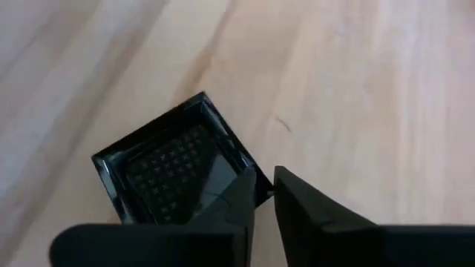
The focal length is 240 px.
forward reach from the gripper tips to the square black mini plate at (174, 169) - 12 millimetres.
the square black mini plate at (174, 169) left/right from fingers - 43 millimetres left.
